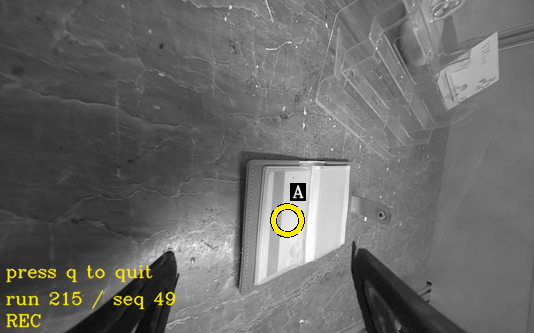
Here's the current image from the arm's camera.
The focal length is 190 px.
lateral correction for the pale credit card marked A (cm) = right by 2.0
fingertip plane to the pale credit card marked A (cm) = 6.7
